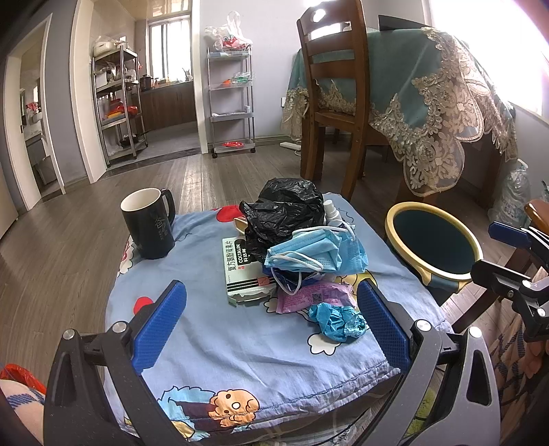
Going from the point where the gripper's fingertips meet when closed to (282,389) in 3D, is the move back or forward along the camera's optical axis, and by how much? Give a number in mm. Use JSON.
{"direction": "forward", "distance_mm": 49}

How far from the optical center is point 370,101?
55.3 cm

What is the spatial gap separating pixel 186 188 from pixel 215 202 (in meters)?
0.27

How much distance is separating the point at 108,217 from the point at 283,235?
114.3cm

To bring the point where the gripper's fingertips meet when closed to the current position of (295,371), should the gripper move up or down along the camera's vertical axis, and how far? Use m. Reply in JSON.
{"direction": "down", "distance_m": 0.134}

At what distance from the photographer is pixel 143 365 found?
56mm

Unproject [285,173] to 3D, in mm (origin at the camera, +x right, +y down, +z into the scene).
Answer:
(85, -313, 1254)

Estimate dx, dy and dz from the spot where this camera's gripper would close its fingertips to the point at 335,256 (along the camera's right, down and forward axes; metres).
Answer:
(0.073, 0.001, 0.100)

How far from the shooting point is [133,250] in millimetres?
360

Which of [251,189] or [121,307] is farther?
[251,189]

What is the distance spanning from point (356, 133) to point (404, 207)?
1.144ft

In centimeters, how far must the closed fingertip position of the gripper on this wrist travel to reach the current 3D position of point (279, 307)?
16.8

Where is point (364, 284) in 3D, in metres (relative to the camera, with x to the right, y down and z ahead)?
(0.049, 0.032, 0.102)

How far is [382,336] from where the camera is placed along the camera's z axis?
0.246 ft

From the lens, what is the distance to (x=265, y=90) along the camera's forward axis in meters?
1.50

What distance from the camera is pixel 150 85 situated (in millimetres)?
2420

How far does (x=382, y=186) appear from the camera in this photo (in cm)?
112.1

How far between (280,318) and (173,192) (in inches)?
41.62

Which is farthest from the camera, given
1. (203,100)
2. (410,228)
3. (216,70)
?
(203,100)

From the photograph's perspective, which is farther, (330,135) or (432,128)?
(330,135)

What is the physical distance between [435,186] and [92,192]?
207.8 centimetres

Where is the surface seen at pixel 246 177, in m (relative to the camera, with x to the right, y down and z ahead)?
(-0.147, -0.275, 1.212)

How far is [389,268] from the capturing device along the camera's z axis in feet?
1.03

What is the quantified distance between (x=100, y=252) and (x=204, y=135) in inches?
48.64

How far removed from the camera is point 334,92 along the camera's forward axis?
69.6 cm

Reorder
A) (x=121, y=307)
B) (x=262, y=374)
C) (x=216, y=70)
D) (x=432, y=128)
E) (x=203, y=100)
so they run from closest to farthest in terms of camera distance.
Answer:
(x=262, y=374) → (x=121, y=307) → (x=432, y=128) → (x=216, y=70) → (x=203, y=100)

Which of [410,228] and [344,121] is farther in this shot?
[344,121]
